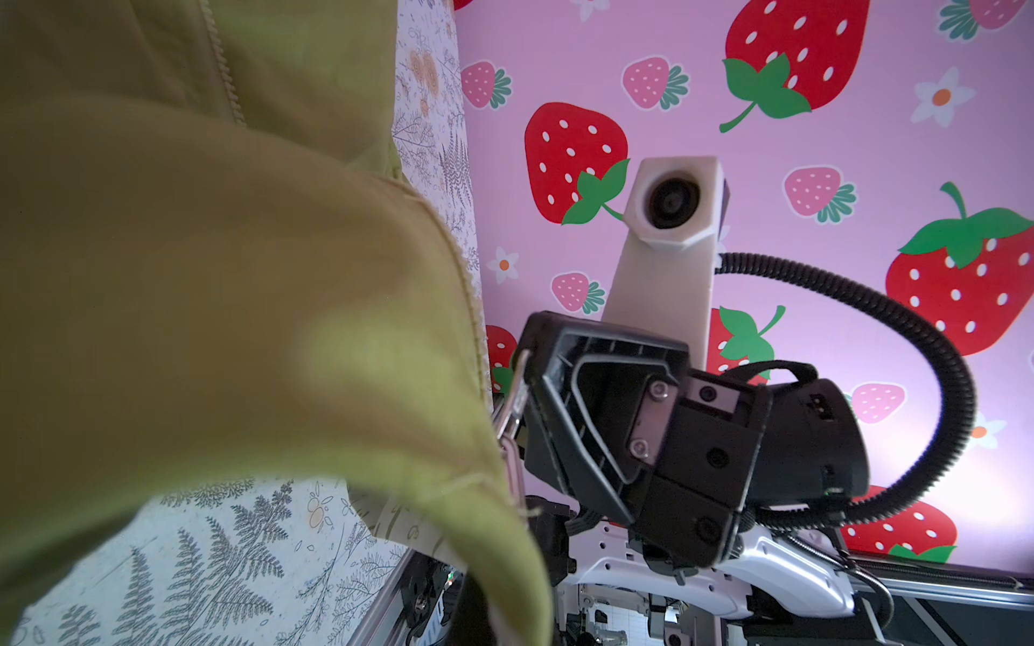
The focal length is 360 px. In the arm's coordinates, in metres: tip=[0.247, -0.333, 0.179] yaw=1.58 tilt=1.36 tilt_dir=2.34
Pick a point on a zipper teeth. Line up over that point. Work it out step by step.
Zipper teeth: at (213, 39)
Spot straight below the gripper: (70, 518)
Gap right in the picture ≈ -0.028 m, after correcting for the viewing angle (in raw pixels, the point is right of the landing spot)
Gap up in the picture ≈ 0.168 m
Picture right, in the arm's axes = (cos(yaw), sin(yaw)) = (cos(1.58), sin(1.58)) = (-0.009, 1.000)
Picture up, in the arm's axes = (-sin(yaw), cos(yaw)) = (-1.000, -0.009)
Move = gap right * picture right + gap up * picture up = -0.028 * (-0.009, 1.000) + 0.168 * (-1.000, -0.009) = (-0.168, -0.030) m
New position = tip + move = (0.247, -0.333) + (-0.168, -0.030) = (0.079, -0.363) m
Length of the move = sqrt((-0.168)^2 + (-0.030)^2) = 0.171 m
Lined up before moving (within 0.02 m)? 0.171 >= 0.02, so no
